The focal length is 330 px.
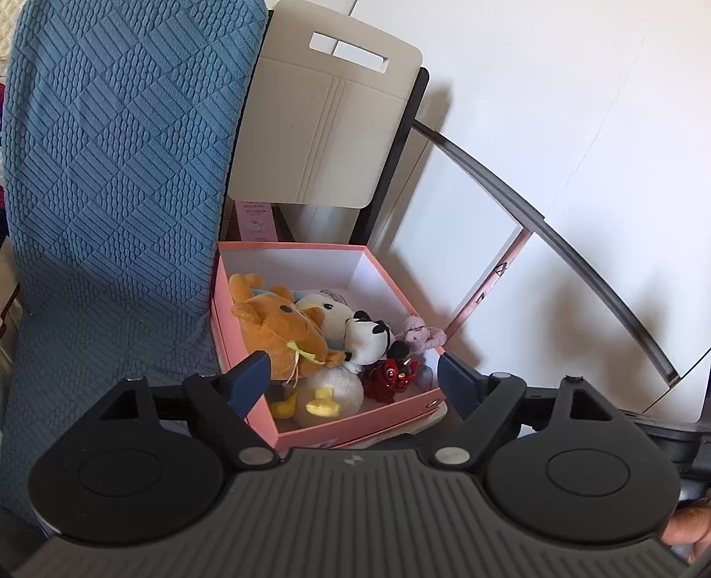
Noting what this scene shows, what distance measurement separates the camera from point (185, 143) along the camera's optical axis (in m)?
0.37

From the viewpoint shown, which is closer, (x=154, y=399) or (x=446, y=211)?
(x=154, y=399)

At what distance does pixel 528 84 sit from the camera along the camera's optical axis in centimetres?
48.1

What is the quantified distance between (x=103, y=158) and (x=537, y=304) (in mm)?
691

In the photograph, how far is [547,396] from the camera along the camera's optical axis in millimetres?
83

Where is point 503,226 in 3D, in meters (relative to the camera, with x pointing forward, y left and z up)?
(0.542, -0.253, 0.093)

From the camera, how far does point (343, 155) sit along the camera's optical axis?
575 mm

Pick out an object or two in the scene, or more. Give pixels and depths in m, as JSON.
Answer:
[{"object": "dark curved rail", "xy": [556, 248], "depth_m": 0.468}, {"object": "brown bear", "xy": [280, 326], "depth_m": 0.349}, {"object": "blue quilted cushion", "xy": [115, 178], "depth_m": 0.347}, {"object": "purple plush", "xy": [419, 333], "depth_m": 0.496}, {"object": "pink box", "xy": [356, 429], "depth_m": 0.396}]

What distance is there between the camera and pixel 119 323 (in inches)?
17.11

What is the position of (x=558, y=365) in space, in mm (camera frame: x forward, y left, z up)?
(459, -325, -142)

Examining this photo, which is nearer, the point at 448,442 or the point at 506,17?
the point at 448,442

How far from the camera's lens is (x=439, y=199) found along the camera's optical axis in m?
0.65

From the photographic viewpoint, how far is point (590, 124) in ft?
1.29

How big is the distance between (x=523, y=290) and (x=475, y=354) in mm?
155

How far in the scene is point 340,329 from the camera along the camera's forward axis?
0.45 meters

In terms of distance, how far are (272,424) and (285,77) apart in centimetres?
47.8

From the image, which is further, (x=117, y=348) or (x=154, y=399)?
(x=117, y=348)

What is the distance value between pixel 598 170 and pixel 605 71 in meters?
0.18
